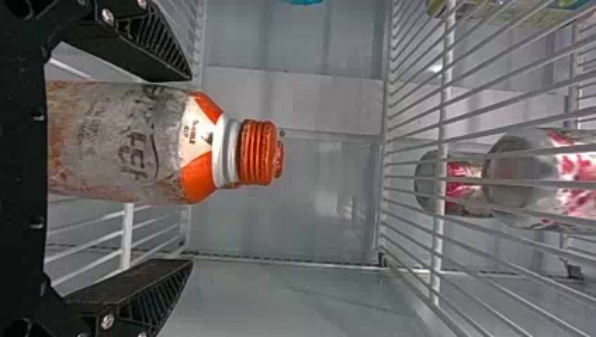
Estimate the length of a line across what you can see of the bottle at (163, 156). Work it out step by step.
Real size: about 6.2 cm
Edges: (161, 202), (167, 86)
Size in the image = sqrt((167 - 161)^2 + (202 - 86)^2) = 116 px
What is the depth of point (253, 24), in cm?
46.6
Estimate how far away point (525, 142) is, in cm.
18.4
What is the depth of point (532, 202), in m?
0.177
